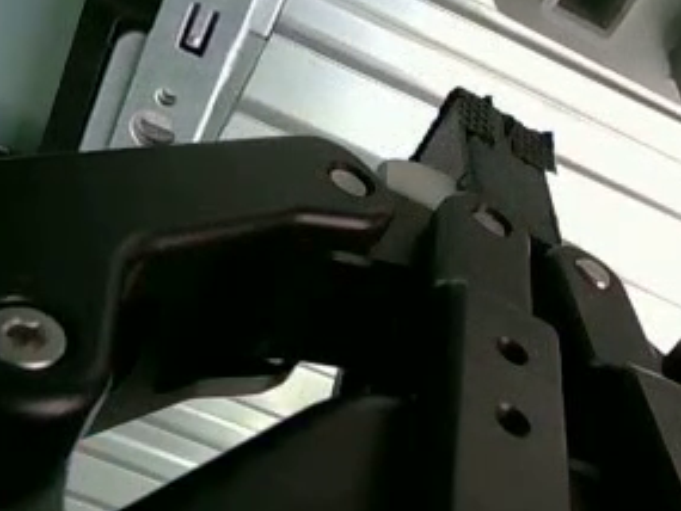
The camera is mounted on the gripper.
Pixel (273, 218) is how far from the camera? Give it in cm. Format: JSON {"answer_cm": 10.1}
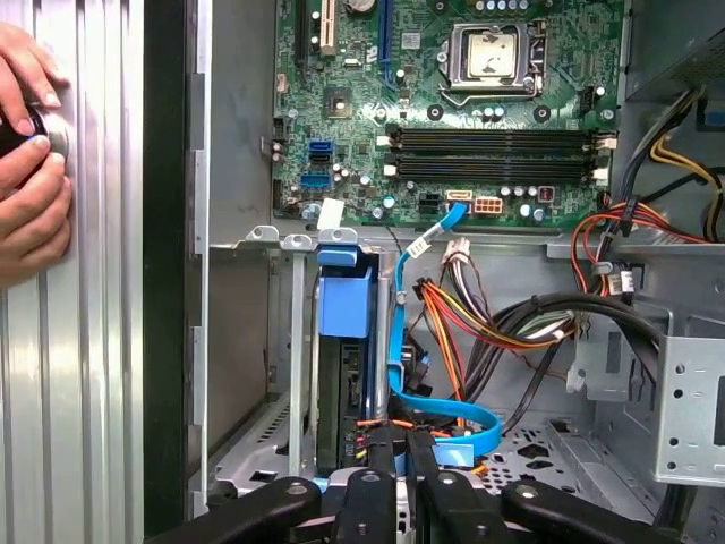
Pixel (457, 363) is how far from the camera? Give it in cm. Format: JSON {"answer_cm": 28.0}
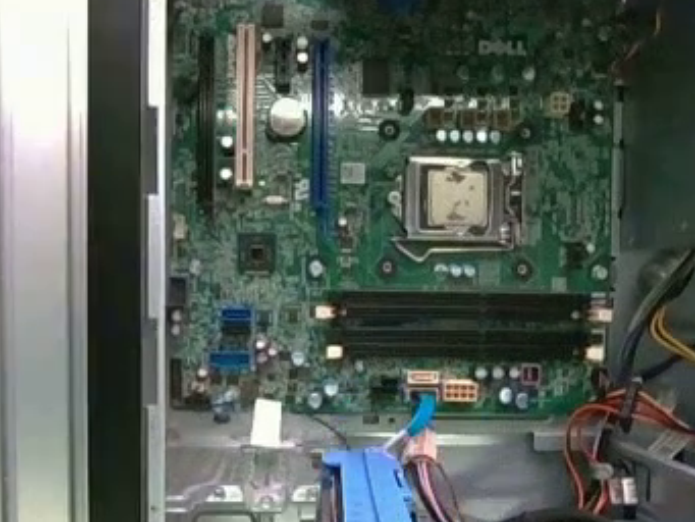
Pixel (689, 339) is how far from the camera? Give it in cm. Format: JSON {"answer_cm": 46.5}
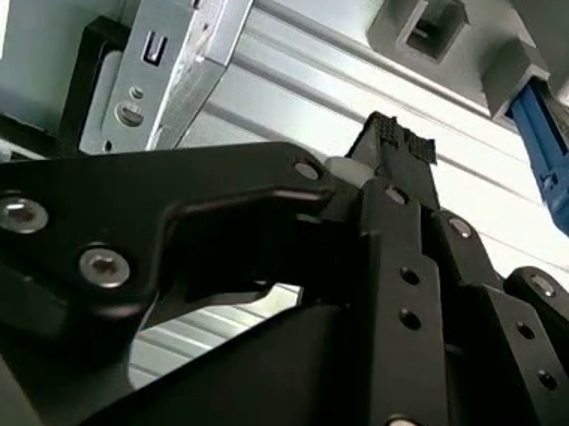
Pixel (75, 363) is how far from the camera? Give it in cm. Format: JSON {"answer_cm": 7.4}
